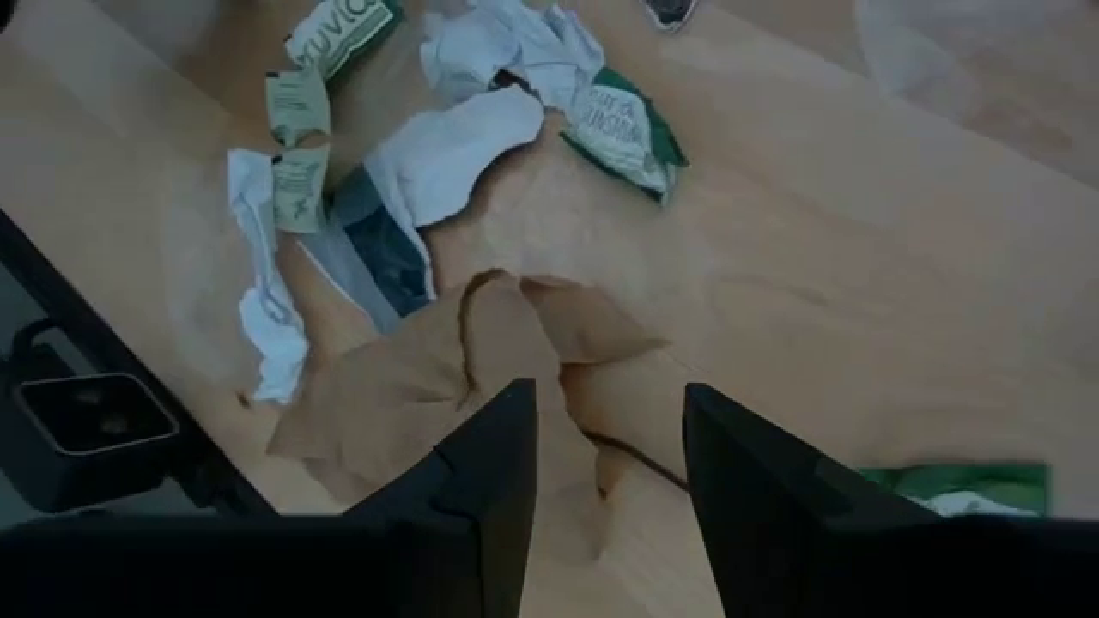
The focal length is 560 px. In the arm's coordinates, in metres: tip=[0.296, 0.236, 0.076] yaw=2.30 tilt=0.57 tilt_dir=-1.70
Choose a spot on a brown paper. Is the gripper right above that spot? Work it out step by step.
Brown paper: at (464, 371)
Where the gripper would land: (679, 382)
Error right in the image ≈ -0.069 m
Error up in the image ≈ 0.003 m
Image right, in the arm's axes = (cos(yaw), sin(yaw)) = (cos(2.30), sin(2.30)) = (-0.666, 0.746)
Image up, in the arm's axes = (-sin(yaw), cos(yaw)) = (-0.746, -0.666)
Move = error right × image right + error up × image up = -0.069 × (-0.666, 0.746) + 0.003 × (-0.746, -0.666) = (0.044, -0.053) m
Target = tip + move = (0.296, 0.236) + (0.044, -0.053) = (0.340, 0.183) m
Distance to move = √(0.044² + (-0.053)²) = 0.069 m
Lined up (within 0.02 m)? 0.069 ≥ 0.02, so no
